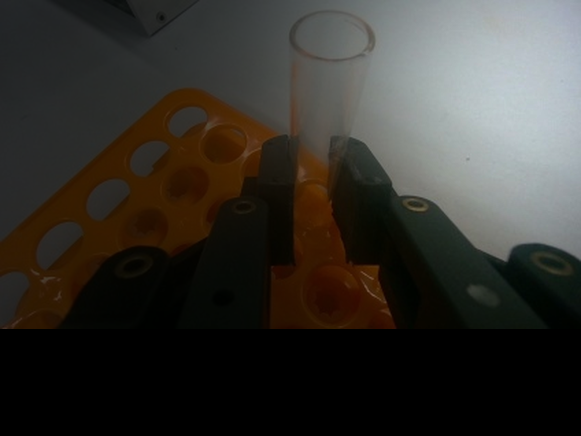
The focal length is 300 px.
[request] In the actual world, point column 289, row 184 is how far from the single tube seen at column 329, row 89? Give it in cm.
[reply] around 2.6 centimetres
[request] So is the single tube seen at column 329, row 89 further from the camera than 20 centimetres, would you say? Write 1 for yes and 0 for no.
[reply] 0
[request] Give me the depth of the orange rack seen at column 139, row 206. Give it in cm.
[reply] around 11.2 centimetres
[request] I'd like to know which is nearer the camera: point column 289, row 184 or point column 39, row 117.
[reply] point column 289, row 184
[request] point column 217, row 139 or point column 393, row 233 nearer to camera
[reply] point column 393, row 233
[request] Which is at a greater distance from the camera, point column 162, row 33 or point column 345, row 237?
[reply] point column 162, row 33
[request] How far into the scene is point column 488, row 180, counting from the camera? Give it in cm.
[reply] around 16.0 centimetres
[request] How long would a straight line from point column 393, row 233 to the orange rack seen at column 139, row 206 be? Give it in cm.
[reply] around 9.2 centimetres
